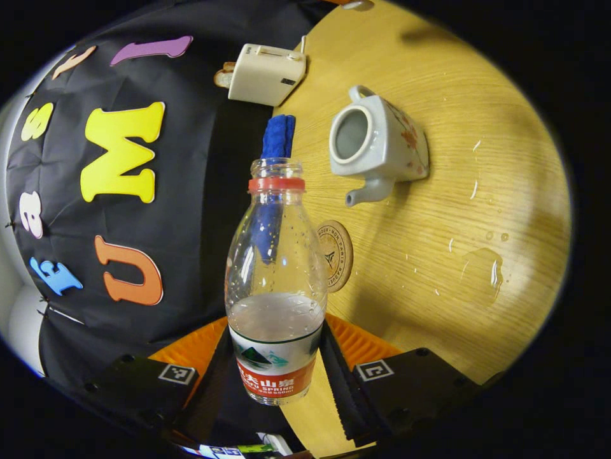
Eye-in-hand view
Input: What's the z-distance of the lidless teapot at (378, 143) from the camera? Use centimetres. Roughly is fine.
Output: 9 cm.
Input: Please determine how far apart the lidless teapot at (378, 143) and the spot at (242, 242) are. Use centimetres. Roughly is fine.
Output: 9 cm.
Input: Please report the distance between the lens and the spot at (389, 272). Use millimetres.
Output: 154 mm.
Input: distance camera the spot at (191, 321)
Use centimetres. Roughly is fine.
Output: 59 cm.
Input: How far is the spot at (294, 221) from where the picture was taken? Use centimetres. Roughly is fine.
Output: 10 cm.
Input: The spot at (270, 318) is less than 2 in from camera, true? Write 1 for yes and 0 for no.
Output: 0
